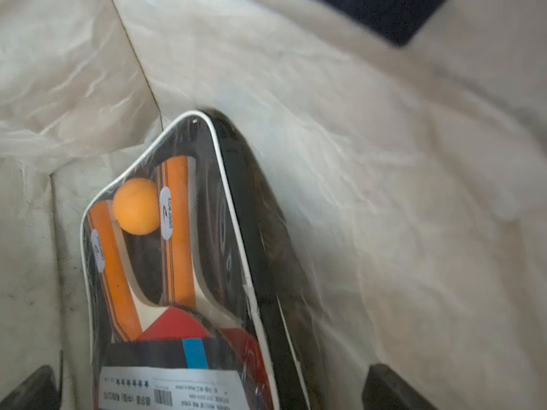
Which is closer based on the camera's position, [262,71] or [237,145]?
[262,71]

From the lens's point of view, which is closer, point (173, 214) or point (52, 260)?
point (173, 214)

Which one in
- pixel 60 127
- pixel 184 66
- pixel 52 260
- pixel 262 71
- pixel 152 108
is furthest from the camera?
pixel 52 260

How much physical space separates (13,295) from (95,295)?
2.71 inches

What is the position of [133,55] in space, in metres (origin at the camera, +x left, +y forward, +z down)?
(0.066, 0.139, -0.065)

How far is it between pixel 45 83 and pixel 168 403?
0.15m

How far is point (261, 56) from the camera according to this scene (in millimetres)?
101

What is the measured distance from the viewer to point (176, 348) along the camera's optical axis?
14.9cm

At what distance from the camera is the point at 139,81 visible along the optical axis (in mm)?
161

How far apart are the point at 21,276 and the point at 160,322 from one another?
0.14 metres

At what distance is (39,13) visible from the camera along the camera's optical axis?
9.3cm

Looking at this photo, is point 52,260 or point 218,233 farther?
point 52,260

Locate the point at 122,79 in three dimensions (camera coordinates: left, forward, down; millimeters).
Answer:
(77, 149, -59)

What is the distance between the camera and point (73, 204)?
9.45 inches

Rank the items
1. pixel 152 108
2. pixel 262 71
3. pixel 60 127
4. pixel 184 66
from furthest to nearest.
pixel 152 108 > pixel 60 127 > pixel 184 66 > pixel 262 71

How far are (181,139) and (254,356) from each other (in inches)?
4.07

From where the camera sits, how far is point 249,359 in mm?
126

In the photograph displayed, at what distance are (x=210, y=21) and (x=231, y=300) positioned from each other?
9.9 cm

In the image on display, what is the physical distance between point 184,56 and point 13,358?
0.719 feet

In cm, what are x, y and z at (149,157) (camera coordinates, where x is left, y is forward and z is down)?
(7.5, 17.9, -2.7)

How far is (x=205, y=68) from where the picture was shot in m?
0.12

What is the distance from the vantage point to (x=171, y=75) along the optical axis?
0.14m

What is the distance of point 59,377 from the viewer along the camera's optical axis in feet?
0.65
